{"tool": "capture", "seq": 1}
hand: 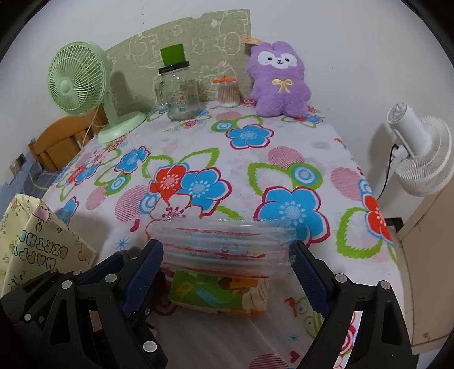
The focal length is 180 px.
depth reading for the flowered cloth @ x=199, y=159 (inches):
10.1
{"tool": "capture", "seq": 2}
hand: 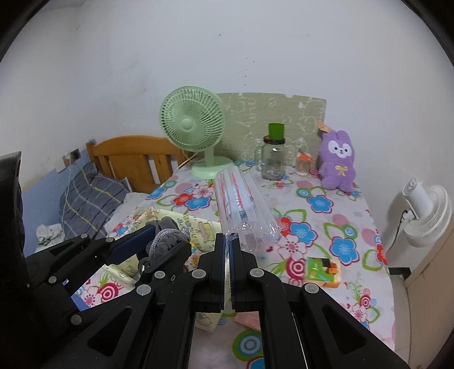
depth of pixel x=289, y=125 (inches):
23.1
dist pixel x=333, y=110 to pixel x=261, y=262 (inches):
22.3
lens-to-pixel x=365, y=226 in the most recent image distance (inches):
14.0
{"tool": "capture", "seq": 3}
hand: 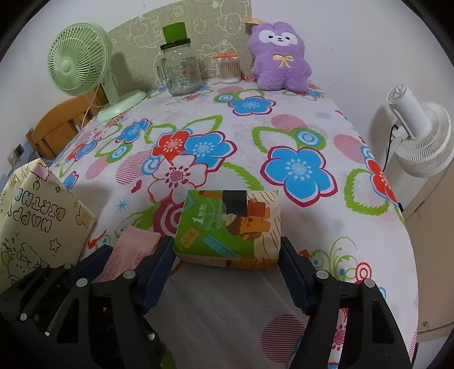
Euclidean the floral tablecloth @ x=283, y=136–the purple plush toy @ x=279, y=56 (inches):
9.0
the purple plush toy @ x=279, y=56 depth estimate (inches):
10.6
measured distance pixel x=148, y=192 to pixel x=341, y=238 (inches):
7.5
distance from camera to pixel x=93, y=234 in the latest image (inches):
5.8
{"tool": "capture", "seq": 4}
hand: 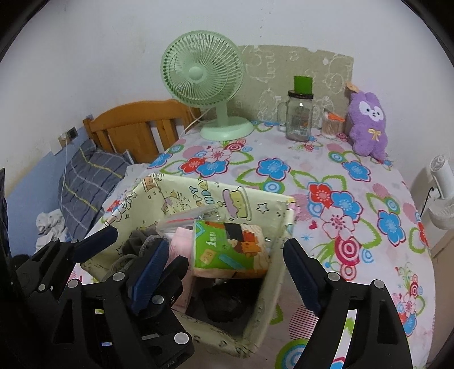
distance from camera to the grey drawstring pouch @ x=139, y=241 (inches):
7.2
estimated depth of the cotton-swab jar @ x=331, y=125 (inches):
16.9
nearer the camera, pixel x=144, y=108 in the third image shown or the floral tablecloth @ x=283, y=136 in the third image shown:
floral tablecloth @ x=283, y=136 in the third image shown
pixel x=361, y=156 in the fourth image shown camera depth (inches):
14.9
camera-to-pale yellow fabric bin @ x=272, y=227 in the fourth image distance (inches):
7.9
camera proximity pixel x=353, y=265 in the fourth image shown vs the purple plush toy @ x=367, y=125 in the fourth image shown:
pixel x=353, y=265 in the fourth image shown
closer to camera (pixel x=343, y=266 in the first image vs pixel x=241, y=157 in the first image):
pixel x=343, y=266 in the first image
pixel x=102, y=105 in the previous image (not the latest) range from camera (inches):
18.8
